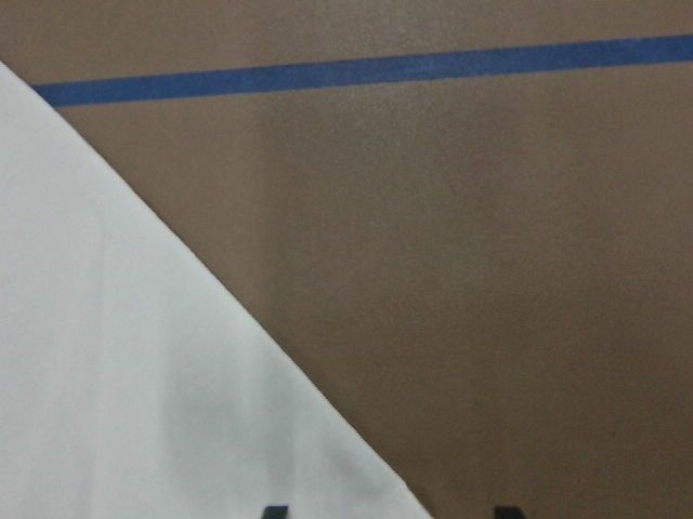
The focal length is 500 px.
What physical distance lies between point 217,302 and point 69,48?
119 millimetres

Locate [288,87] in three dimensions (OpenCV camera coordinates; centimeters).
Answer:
(-2.2, -6.3, 18.3)

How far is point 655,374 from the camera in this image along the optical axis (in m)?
0.155

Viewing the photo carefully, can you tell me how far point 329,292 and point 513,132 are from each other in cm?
8.4

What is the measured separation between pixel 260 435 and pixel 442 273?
80 millimetres

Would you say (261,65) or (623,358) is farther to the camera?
(261,65)

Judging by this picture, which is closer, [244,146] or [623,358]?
[623,358]

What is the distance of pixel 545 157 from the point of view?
0.558ft

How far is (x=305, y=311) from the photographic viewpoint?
6.64 inches

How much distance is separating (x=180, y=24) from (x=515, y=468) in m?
0.198

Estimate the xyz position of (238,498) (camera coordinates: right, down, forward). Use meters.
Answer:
(-0.035, 0.077, 0.159)

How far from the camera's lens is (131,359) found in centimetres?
17.0

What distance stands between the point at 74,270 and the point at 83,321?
19 mm

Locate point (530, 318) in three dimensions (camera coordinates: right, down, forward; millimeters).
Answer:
(59, 20, 162)

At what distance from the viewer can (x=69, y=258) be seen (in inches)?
7.02

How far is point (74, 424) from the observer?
16.8 centimetres

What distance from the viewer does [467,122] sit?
175mm

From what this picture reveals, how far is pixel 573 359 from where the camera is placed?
15.8 cm

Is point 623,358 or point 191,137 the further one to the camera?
point 191,137

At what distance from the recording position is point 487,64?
178 millimetres

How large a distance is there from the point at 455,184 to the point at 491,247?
25 mm
